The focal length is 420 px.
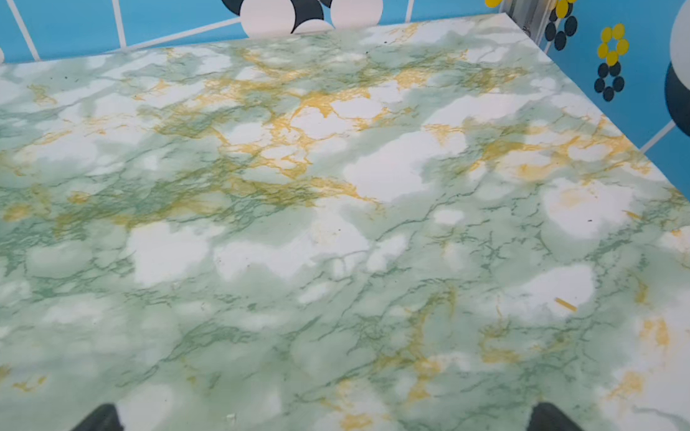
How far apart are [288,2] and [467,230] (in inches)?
11.48

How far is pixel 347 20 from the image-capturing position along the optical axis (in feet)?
1.40

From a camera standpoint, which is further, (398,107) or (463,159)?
(398,107)

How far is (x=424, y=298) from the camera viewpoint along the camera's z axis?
0.699 feet

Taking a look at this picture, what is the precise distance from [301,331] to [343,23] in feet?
1.09

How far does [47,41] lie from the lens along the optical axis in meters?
0.38

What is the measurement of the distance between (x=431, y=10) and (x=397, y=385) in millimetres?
377

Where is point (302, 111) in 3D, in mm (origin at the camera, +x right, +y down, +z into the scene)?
(-32, -74, 308)

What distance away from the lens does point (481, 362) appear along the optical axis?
194 millimetres

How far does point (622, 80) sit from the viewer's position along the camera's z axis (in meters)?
0.36

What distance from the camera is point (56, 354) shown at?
7.52 inches

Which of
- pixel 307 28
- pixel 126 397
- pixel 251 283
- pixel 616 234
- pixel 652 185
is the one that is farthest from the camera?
pixel 307 28

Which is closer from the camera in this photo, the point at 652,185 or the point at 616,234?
the point at 616,234

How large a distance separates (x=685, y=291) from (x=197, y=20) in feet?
1.39

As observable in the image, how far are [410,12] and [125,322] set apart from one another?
0.38 meters

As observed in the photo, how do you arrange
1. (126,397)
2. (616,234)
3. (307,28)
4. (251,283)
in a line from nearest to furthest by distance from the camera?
(126,397), (251,283), (616,234), (307,28)

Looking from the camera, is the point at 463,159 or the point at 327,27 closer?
the point at 463,159

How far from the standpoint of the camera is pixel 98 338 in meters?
0.20

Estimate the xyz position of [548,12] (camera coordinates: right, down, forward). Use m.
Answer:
(0.206, -0.196, 0.425)

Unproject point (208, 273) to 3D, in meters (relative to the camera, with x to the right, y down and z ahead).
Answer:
(-0.072, 0.028, 0.219)

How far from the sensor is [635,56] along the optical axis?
345mm

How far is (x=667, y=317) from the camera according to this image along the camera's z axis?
0.21 metres

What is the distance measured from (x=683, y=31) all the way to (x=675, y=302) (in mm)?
203
